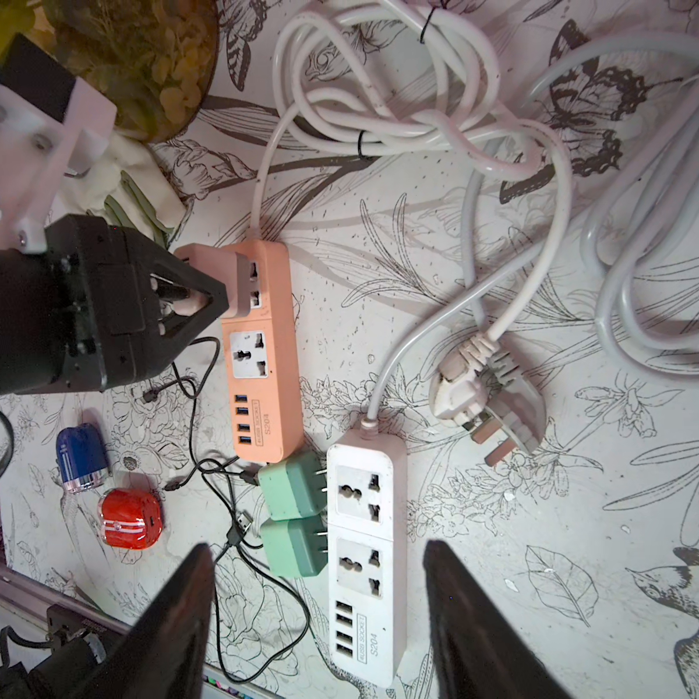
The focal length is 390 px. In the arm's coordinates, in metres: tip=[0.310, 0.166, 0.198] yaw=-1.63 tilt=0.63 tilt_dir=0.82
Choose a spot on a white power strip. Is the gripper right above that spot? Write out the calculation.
White power strip: at (364, 462)
Where the gripper would land: (452, 416)
Offset right in the image ≈ -0.055 m
Offset up in the image ≈ -0.036 m
Image right, in the arm's axes = (cos(yaw), sin(yaw)) = (cos(-1.63), sin(-1.63)) = (-0.059, -0.998)
Image up, in the arm's axes = (-sin(yaw), cos(yaw)) = (0.998, -0.059)
Move = offset right × image right + offset up × image up = -0.055 × (-0.059, -0.998) + (-0.036) × (0.998, -0.059) = (-0.033, 0.057) m
Target = tip + move = (0.310, 0.166) + (-0.033, 0.057) = (0.277, 0.223) m
Distance to move = √((-0.033)² + 0.057²) = 0.066 m
Lined up (within 0.02 m)? 0.066 ≥ 0.02, so no
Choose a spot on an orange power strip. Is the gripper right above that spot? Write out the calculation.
Orange power strip: at (260, 336)
Where the gripper would land: (452, 416)
Offset right in the image ≈ -0.142 m
Offset up in the image ≈ 0.039 m
Image right, in the arm's axes = (cos(yaw), sin(yaw)) = (cos(-1.63), sin(-1.63)) = (-0.059, -0.998)
Image up, in the arm's axes = (-sin(yaw), cos(yaw)) = (0.998, -0.059)
Move = offset right × image right + offset up × image up = -0.142 × (-0.059, -0.998) + 0.039 × (0.998, -0.059) = (0.047, 0.139) m
Target = tip + move = (0.310, 0.166) + (0.047, 0.139) = (0.357, 0.305) m
Distance to move = √(0.047² + 0.139²) = 0.147 m
Lined up (within 0.02 m)? 0.147 ≥ 0.02, so no
